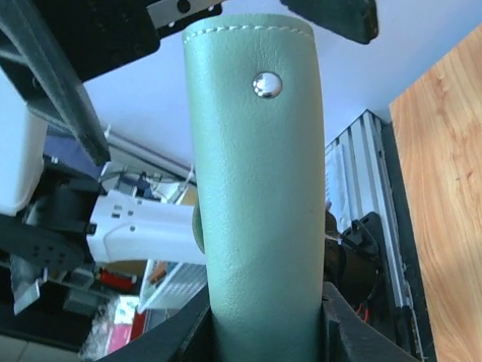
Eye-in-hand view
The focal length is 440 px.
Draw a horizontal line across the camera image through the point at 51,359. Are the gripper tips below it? no
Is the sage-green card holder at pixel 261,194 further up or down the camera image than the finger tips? up
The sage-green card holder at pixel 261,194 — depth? 10.4 centimeters
